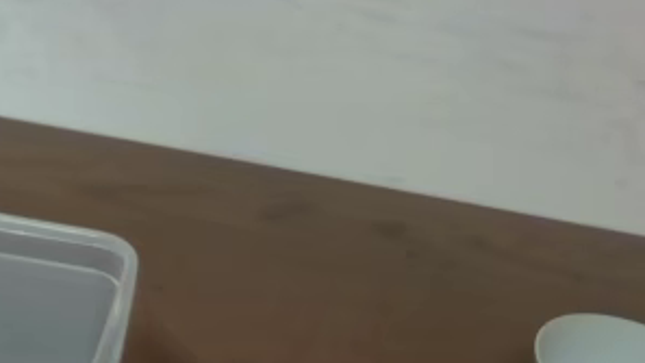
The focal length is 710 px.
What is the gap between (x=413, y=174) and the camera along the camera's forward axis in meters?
0.606

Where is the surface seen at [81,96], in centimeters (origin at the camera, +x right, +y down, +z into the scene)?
(-19.9, -6.9, 57.4)

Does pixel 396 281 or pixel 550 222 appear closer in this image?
pixel 396 281

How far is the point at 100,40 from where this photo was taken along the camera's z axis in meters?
0.556

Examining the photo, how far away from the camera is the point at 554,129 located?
1.958 ft

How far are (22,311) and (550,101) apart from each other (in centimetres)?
44.6

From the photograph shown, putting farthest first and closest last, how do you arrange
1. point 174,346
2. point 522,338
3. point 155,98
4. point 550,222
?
point 550,222 > point 155,98 > point 522,338 > point 174,346

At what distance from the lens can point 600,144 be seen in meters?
0.603

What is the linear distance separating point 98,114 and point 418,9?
0.876ft

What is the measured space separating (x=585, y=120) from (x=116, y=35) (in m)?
0.380

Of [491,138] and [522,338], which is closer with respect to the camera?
[522,338]

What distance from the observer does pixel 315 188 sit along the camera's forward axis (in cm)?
58.9

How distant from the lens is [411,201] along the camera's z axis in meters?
0.607

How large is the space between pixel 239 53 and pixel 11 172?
19.6 centimetres

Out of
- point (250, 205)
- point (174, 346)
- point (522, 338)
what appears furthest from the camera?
point (250, 205)

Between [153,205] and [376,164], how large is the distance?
19.5 cm

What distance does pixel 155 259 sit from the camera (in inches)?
17.57

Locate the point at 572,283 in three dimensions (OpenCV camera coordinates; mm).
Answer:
(184, 77, 536)

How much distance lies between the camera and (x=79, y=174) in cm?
52.2

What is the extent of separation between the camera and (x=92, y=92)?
1.878ft

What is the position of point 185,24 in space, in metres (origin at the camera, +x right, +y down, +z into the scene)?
(-0.107, -0.119, 0.552)

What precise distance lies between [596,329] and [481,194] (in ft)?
0.744

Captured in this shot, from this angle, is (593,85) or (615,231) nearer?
(593,85)
